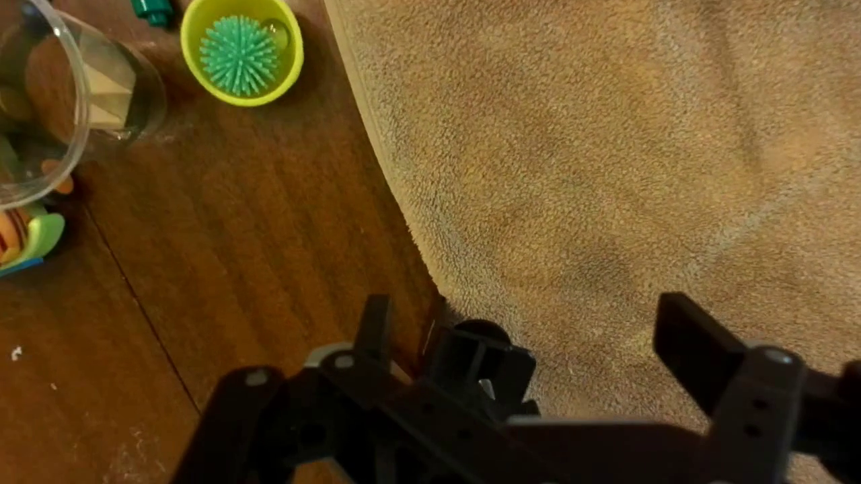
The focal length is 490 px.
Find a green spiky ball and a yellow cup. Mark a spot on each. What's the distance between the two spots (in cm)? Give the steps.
Green spiky ball: pixel (239, 57), depth ~ 24.7 cm
Yellow cup: pixel (245, 101), depth ~ 25.1 cm
Difference across the image ~ 2.1 cm
Depth difference = 25.1 - 24.7 = 0.4 cm
Total distance = sqrt(difference across the image**2 + depth difference**2) = sqrt(2.1**2 + 0.4**2) = 2.1 cm
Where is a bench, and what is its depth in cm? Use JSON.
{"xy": [283, 236], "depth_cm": 30.3}
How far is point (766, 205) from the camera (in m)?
0.30
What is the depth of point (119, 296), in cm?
31.0
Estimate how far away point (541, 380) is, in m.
0.33
